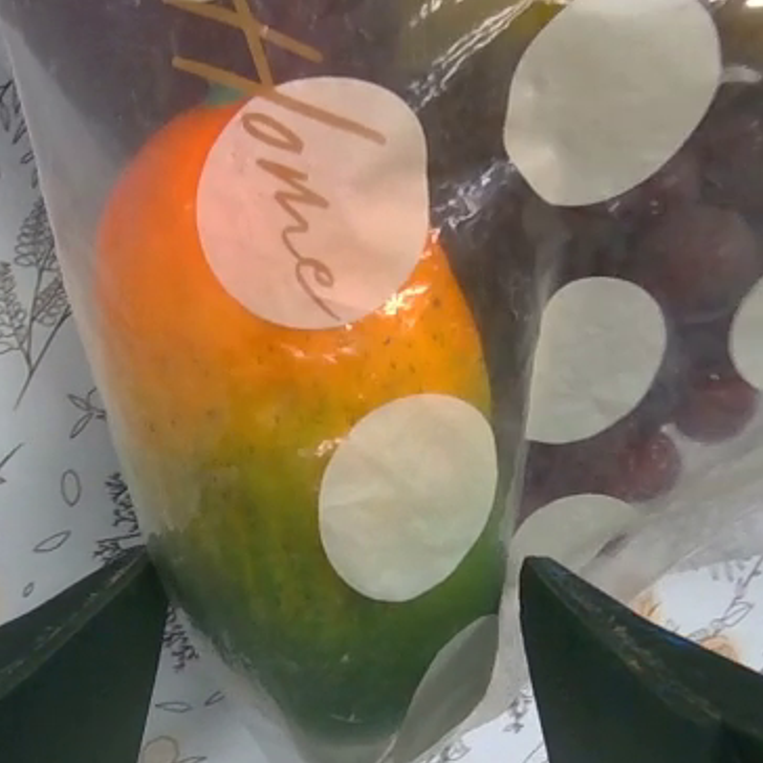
[INFO] Euclidean distance to the orange-and-green fruit @ (231, 407) from fingertips (centimetres): 5.6
